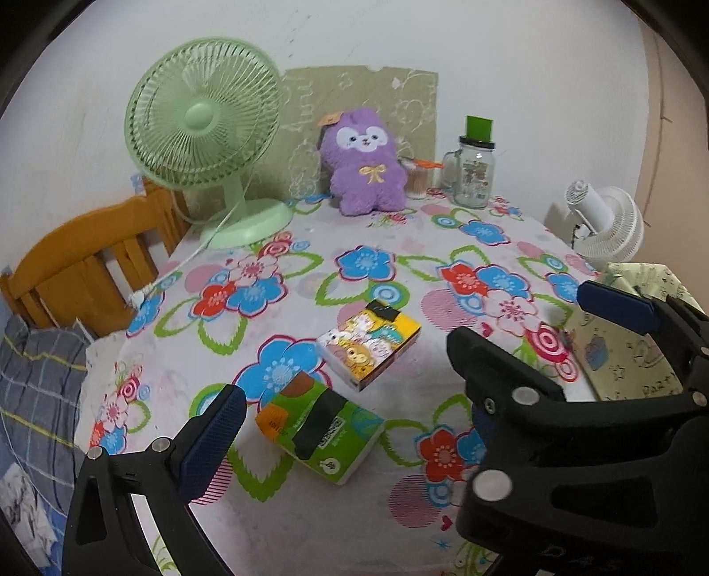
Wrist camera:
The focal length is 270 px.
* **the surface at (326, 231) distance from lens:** 41.2 cm
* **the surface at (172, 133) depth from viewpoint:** 21.9 cm
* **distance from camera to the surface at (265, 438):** 17.8 cm
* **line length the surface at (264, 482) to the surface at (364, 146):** 48.0 cm
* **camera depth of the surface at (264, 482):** 15.3 cm
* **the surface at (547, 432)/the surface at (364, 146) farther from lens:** The surface at (364, 146)
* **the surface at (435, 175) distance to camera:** 56.4 cm
